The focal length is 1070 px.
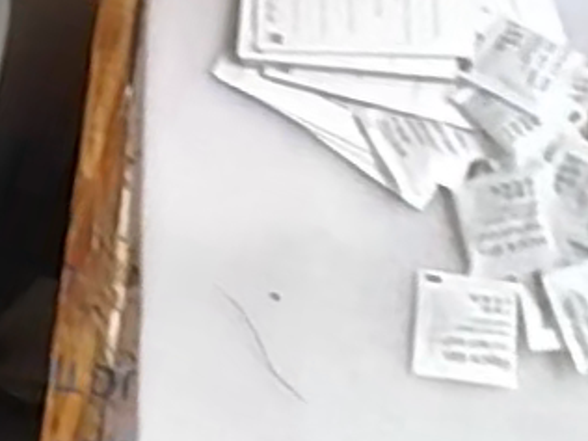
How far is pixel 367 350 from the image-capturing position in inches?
16.62

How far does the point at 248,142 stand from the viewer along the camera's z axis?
0.443 meters

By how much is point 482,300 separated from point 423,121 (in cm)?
7.8

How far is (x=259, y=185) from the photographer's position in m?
0.438

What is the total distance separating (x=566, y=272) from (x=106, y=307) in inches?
7.25

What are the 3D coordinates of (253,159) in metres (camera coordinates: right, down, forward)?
(-0.017, -0.025, 0.442)

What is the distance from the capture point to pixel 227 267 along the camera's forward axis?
42.4 centimetres

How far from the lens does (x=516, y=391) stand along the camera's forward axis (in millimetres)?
427

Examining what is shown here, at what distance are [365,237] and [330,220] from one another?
1.6 centimetres

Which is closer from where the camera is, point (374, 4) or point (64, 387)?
point (64, 387)

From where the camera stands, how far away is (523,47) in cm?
46.5

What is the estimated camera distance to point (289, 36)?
1.480ft

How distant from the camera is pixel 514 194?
44.3 centimetres

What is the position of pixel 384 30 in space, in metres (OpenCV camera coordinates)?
(0.038, -0.081, 0.461)

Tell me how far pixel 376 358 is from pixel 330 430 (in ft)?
0.115

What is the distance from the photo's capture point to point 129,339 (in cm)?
41.8

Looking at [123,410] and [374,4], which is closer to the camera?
[123,410]

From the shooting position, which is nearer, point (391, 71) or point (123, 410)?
point (123, 410)

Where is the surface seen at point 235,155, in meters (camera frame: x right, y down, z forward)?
(-0.024, -0.027, 0.441)

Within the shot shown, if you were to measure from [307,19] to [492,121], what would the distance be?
88 millimetres

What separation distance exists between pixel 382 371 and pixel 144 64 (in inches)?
6.39
